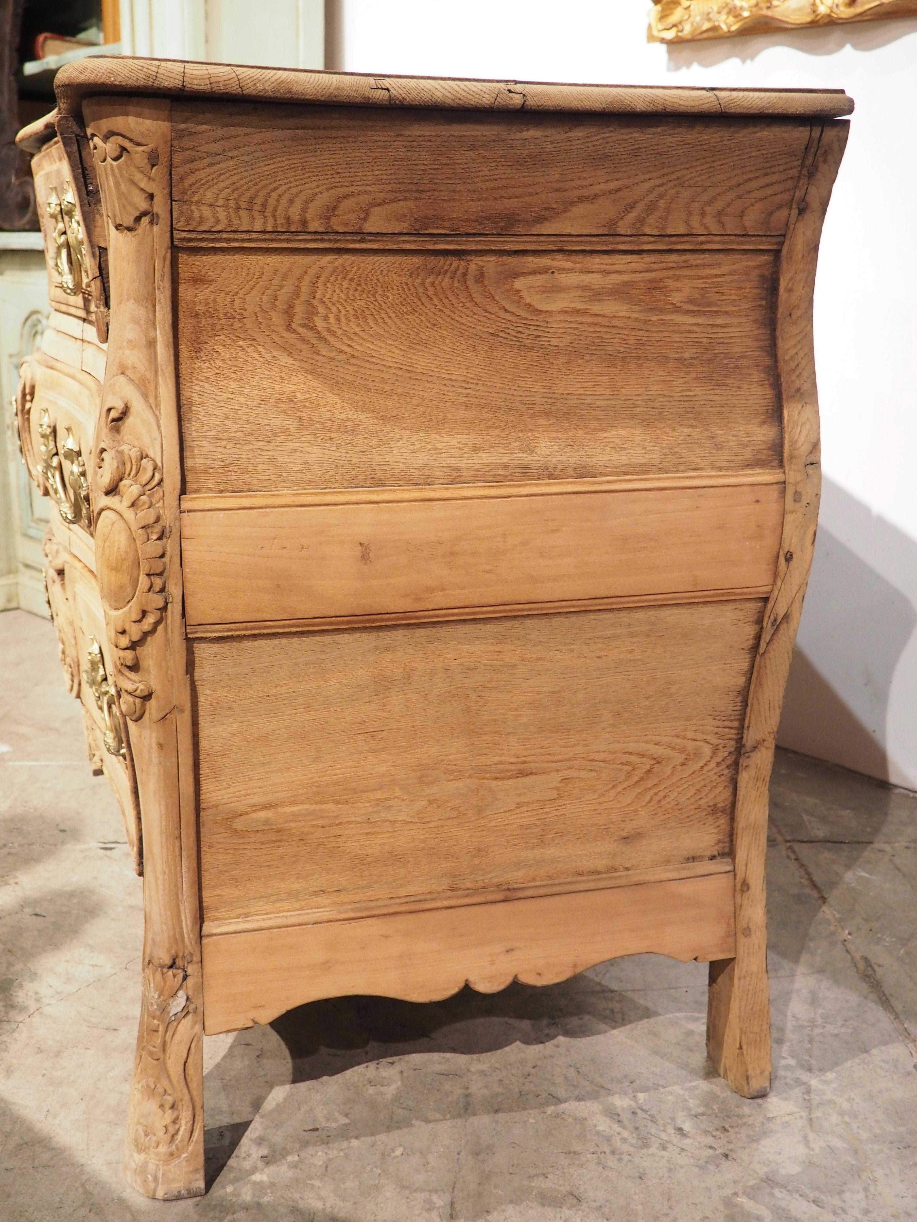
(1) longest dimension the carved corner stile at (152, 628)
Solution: 2.8ft.
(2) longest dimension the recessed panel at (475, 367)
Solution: 1.5ft.
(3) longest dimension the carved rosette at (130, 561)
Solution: 0.7ft.
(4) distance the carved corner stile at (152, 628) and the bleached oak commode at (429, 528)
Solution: 0.8ft.
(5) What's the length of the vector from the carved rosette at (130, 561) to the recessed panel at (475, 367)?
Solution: 1.0ft.
